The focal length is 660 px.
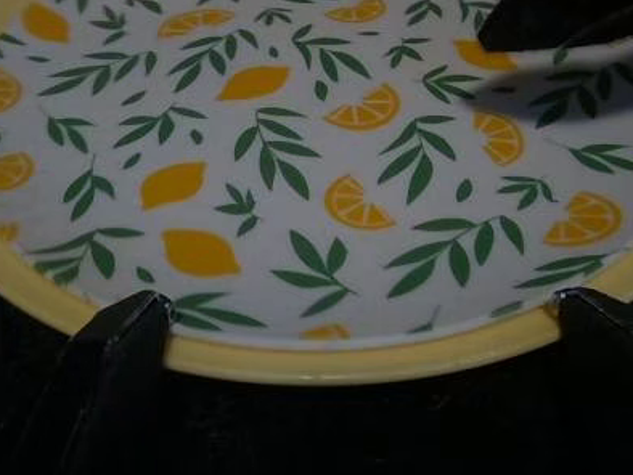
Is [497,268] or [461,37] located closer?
[497,268]

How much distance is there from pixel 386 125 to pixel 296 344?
73mm

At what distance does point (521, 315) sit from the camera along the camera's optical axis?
108 mm

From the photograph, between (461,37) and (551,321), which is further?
(461,37)

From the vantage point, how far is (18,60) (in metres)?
0.179

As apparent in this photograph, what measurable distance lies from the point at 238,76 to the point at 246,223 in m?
0.060

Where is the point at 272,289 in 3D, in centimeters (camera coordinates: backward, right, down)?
(-12.7, -0.8, 1.0)

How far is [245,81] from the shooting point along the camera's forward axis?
0.182 meters

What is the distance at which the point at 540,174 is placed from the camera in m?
0.148

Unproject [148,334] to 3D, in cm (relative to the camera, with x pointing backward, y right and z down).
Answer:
(-9.9, -2.5, 1.5)

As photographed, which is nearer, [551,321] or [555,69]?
[551,321]

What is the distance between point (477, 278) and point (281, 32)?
109mm

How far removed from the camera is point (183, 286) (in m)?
0.127

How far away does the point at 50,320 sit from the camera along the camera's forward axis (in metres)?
0.112

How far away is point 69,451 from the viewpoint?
7.2 centimetres

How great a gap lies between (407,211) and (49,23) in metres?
0.125

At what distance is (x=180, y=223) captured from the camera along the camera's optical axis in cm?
14.1

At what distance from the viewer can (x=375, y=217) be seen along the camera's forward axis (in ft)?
0.456

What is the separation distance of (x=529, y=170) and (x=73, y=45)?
0.433 ft

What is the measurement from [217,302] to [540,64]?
106 millimetres

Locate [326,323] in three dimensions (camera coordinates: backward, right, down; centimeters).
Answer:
(-11.9, 0.2, 1.5)
